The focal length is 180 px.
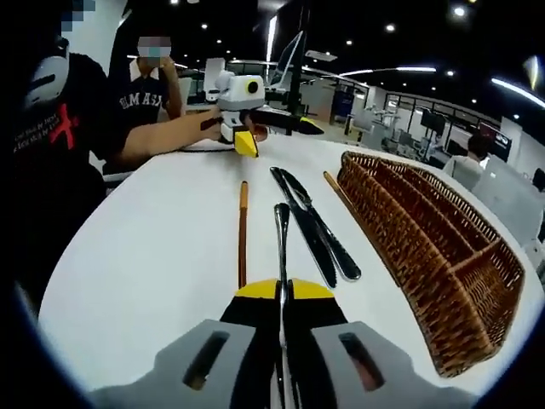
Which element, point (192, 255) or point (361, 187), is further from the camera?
point (361, 187)

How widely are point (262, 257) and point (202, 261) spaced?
54 mm

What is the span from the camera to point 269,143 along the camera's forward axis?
0.477 meters

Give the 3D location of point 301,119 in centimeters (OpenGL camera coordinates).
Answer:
(3.7, 14.7, -31.0)

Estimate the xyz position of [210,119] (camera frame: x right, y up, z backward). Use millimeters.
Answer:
(-133, 148, -294)

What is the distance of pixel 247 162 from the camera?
0.336 metres

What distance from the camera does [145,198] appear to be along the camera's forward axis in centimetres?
18.7

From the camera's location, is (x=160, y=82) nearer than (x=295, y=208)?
No

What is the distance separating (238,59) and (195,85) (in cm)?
160.6

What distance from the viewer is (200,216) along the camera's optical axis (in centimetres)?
18.3

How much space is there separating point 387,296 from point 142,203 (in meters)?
0.296

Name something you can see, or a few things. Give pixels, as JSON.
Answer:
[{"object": "slim silver utensil", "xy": [281, 243]}]

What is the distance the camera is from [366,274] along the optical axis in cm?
15.0

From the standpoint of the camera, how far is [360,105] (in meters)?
4.606

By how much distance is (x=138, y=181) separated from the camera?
220 mm

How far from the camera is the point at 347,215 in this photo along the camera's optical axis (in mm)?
229

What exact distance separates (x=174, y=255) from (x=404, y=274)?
0.687ft

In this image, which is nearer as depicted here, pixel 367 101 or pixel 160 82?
pixel 160 82
